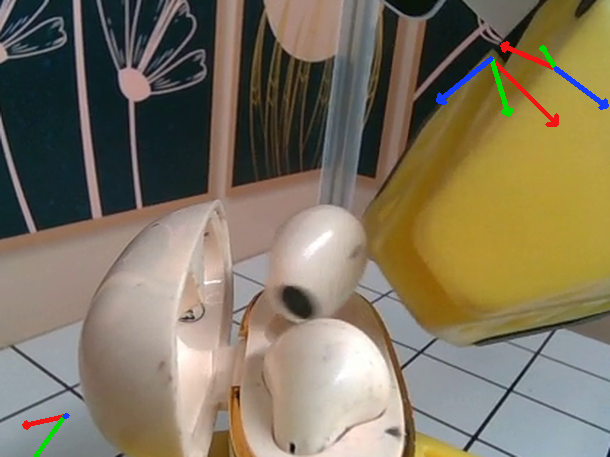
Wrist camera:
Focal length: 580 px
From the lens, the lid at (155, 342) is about 6 cm away.
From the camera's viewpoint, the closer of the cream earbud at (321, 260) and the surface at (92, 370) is the surface at (92, 370).
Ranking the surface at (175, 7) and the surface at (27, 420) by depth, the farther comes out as the surface at (175, 7).
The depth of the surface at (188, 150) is 68 cm.
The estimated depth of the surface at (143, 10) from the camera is 58 cm.
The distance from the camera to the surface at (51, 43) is 51 cm.
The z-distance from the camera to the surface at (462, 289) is 7 cm.
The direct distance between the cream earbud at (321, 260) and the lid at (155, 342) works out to 3 cm.
